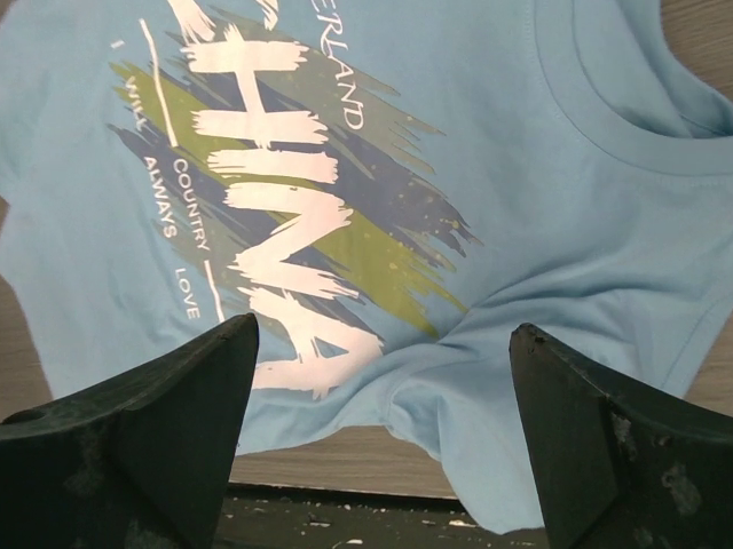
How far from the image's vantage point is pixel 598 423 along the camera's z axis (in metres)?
0.085

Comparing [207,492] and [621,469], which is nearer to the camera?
[621,469]

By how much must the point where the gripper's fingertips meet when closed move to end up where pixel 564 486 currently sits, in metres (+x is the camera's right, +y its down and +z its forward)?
(0.037, 0.028, -0.047)

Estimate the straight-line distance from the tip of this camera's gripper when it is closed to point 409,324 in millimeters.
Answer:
184

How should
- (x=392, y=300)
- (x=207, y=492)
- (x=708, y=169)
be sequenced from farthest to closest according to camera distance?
(x=392, y=300), (x=708, y=169), (x=207, y=492)

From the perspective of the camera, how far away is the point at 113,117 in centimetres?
42.0

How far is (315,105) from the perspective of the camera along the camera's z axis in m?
0.332

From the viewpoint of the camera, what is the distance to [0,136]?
48.9cm

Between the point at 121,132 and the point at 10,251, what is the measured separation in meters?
0.205

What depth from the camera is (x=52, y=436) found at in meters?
0.063

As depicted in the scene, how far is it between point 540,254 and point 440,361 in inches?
3.52

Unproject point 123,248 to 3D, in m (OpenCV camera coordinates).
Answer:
(-0.212, -0.022, 0.441)

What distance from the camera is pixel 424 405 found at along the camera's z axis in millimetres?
325

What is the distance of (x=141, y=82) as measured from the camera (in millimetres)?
400

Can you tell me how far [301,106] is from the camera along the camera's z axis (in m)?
0.336

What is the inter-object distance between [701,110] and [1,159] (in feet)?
1.912

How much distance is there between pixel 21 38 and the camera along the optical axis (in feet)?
1.480

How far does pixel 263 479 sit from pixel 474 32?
14.67 inches

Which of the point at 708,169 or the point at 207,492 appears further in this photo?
the point at 708,169

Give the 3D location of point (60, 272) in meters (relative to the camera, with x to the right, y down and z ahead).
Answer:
(-0.293, -0.002, 0.486)

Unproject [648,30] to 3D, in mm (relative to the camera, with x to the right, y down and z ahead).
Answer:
(143, -124, 242)

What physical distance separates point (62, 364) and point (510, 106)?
490 mm

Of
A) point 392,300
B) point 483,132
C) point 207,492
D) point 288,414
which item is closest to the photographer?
point 207,492

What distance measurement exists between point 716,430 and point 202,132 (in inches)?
15.02

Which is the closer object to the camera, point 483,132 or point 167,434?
point 167,434

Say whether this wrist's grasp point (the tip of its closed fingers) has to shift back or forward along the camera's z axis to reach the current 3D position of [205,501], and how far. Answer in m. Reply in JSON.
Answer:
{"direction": "back", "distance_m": 0.037}

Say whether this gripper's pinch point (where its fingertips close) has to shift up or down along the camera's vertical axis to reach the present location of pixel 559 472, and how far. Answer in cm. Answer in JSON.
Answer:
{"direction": "down", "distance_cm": 2.6}
